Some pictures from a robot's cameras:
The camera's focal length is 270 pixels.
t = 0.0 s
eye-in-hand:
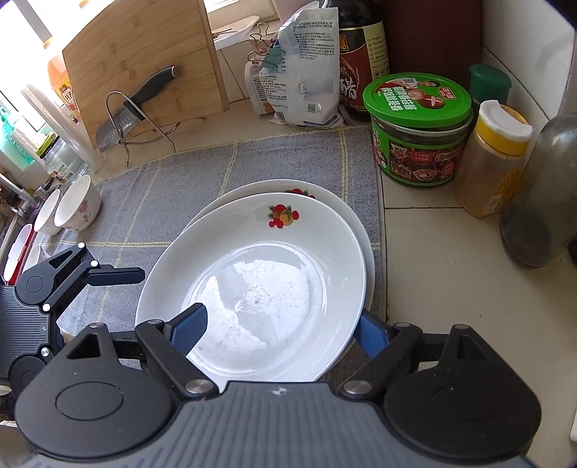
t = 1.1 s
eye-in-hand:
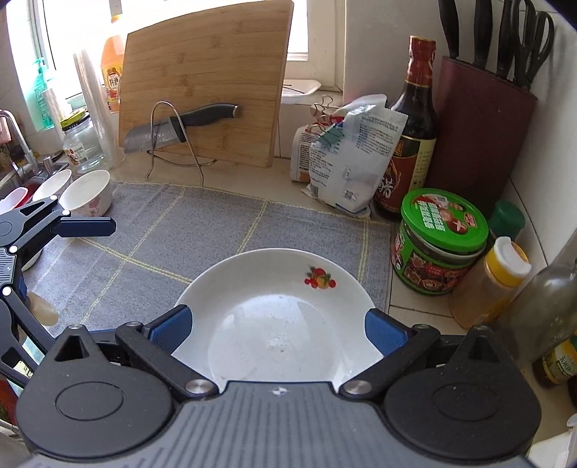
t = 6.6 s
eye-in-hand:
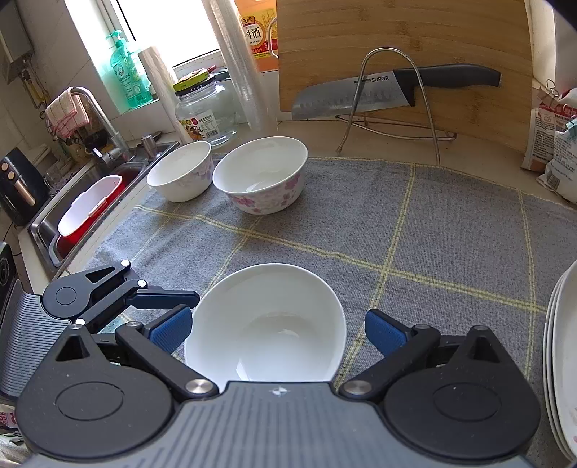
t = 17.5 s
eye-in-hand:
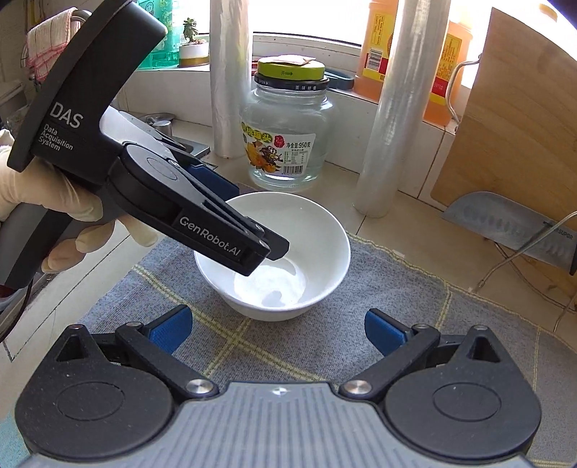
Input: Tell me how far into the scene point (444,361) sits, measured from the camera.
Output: 7.4cm.
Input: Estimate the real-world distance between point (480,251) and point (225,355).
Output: 31.4cm.
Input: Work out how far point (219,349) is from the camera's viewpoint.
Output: 18.2cm.
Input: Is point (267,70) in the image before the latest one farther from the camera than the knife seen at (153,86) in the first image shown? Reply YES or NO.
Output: YES.
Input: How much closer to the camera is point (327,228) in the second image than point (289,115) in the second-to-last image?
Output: 12.4cm.
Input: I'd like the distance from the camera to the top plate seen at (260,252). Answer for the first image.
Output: 20.0cm.
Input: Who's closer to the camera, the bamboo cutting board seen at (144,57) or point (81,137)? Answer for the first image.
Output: The bamboo cutting board seen at (144,57).
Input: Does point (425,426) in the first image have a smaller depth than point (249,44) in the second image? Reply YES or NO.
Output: YES.
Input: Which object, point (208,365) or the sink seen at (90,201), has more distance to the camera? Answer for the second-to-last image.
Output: The sink seen at (90,201).
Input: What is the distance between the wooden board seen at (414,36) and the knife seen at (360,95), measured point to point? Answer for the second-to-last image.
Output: 11.2cm.
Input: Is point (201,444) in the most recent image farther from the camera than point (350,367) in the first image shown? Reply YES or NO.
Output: NO.
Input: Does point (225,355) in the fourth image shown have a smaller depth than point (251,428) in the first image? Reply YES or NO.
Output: NO.
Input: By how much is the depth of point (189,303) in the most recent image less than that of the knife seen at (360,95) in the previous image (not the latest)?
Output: 8.4cm.
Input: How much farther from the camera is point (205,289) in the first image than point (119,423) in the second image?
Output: 16.3cm.
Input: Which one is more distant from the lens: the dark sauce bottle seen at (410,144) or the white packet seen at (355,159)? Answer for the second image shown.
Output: The white packet.
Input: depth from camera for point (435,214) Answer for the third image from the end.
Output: 24.1cm.
